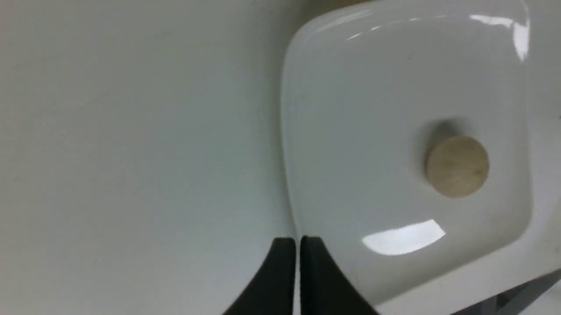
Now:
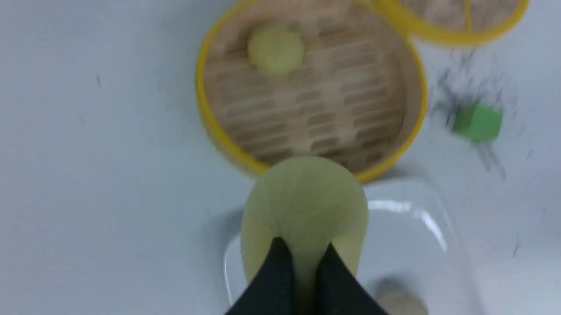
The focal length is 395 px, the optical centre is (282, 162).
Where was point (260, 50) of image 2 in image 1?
out of view
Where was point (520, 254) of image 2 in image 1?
out of view
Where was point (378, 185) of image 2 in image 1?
out of view
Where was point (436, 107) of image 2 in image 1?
out of view
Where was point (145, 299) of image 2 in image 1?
[170, 71]
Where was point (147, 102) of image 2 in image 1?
out of view
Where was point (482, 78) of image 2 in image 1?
out of view
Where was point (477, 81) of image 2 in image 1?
out of view
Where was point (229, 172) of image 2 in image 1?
out of view
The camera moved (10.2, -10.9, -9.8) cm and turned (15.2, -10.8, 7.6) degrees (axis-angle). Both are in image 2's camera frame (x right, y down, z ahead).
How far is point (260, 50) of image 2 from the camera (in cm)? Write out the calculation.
In image 1: out of view, so can't triangulate
Estimated depth ≈ 40.6 cm
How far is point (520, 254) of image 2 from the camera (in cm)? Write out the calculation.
In image 1: out of view, so can't triangulate
Estimated depth ≈ 43.9 cm
